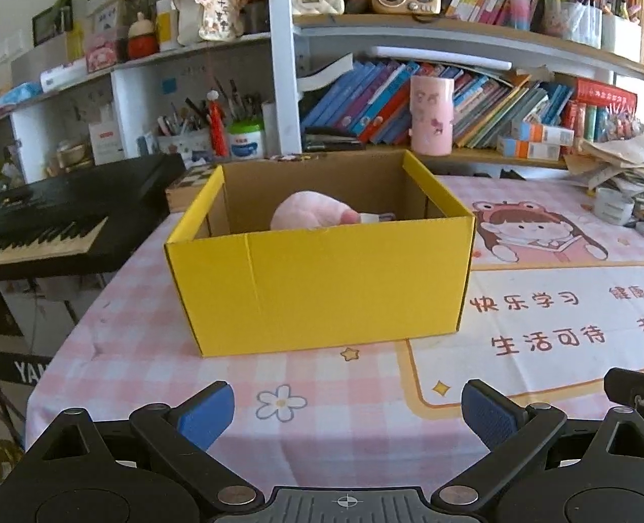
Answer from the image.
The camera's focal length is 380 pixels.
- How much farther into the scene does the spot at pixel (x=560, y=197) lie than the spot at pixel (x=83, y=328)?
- 25.8 cm.
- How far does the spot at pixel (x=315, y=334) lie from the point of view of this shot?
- 31.2 cm.
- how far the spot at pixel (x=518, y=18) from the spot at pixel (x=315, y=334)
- 75.6 cm.
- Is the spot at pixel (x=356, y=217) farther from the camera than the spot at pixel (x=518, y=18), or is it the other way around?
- The spot at pixel (x=518, y=18).
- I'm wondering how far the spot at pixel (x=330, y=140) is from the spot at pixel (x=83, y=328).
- 58.9 cm.
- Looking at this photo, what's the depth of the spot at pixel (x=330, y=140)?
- 76.4 cm.
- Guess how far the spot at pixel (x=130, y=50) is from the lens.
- 66.5 cm.
